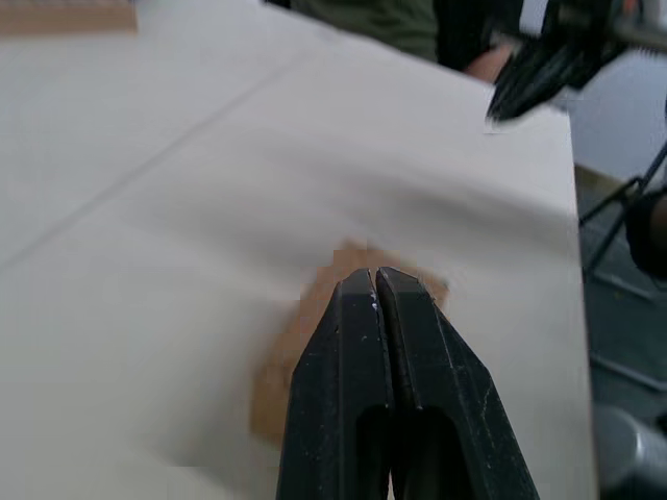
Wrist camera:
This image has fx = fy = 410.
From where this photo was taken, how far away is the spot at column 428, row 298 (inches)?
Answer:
2.9
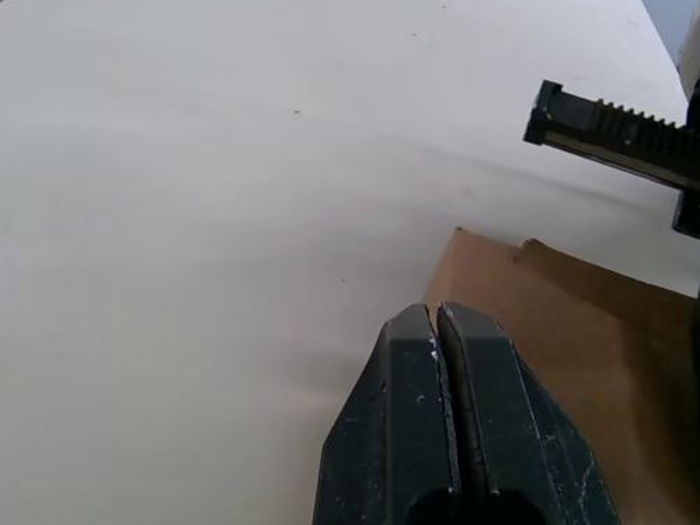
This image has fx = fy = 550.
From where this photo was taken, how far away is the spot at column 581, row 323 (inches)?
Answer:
4.5
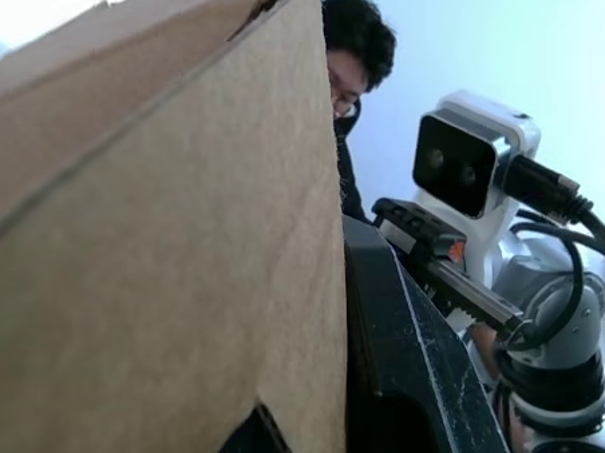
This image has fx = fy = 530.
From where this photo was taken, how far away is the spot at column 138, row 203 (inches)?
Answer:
2.0
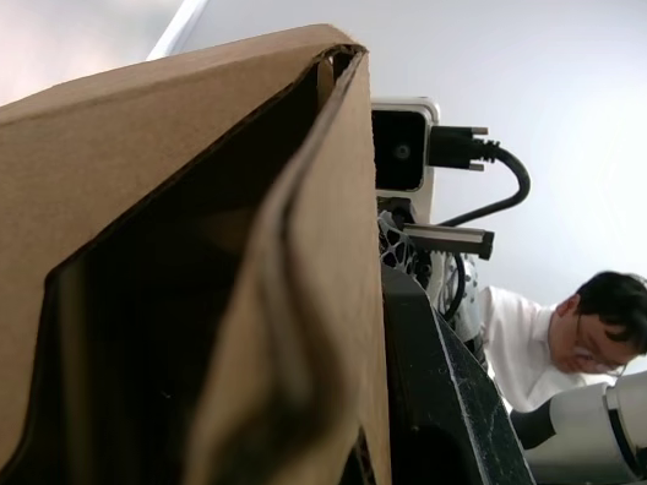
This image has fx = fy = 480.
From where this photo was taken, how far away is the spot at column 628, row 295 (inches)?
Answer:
37.8
